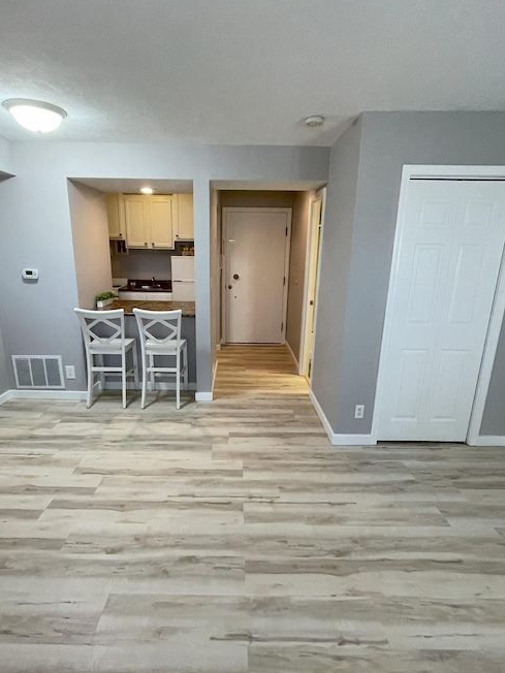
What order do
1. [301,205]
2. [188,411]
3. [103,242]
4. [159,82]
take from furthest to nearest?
[301,205], [103,242], [188,411], [159,82]

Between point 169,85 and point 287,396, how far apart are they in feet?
9.54

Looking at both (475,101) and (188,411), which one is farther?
(188,411)

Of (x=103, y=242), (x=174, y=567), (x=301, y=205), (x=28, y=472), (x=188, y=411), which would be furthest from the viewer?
(x=301, y=205)

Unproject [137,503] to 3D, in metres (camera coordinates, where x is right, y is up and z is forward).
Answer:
(-0.73, -1.05, 1.99)

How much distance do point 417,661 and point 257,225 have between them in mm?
5006

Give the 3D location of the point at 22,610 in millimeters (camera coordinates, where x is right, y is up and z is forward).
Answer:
(-1007, -1197, 1337)

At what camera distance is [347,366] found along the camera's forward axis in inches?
105

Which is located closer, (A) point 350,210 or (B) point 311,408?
(A) point 350,210

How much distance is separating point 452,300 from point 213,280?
7.97ft

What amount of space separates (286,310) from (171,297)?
190cm

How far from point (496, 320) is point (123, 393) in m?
3.28

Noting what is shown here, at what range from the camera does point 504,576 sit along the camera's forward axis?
1667 mm

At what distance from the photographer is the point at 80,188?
329 centimetres

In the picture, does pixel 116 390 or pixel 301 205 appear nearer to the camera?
pixel 116 390

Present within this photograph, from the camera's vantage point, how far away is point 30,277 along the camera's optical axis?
10.2ft

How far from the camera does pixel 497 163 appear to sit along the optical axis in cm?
240

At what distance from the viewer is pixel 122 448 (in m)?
2.57

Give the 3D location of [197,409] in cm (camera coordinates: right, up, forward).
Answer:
(-57, -75, 332)

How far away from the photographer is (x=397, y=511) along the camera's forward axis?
2.06 metres

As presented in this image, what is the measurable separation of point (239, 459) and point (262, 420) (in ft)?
2.26

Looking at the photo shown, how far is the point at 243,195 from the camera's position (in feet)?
16.8

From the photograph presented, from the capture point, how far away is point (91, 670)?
1158 millimetres
